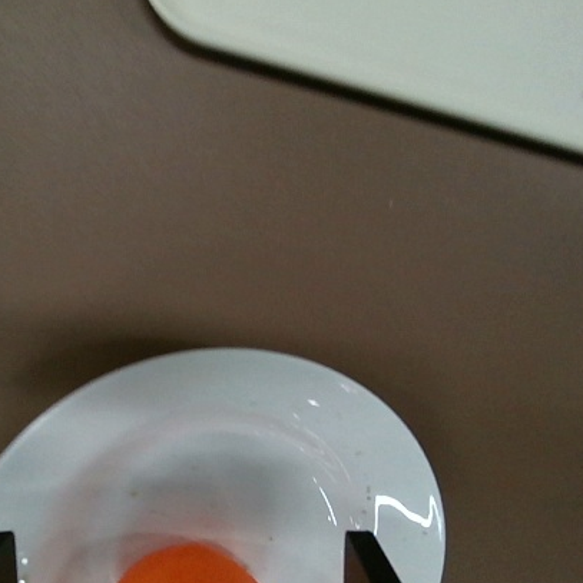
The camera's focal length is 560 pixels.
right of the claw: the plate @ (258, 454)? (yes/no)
Yes
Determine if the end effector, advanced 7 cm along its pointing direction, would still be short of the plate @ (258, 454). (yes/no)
Yes
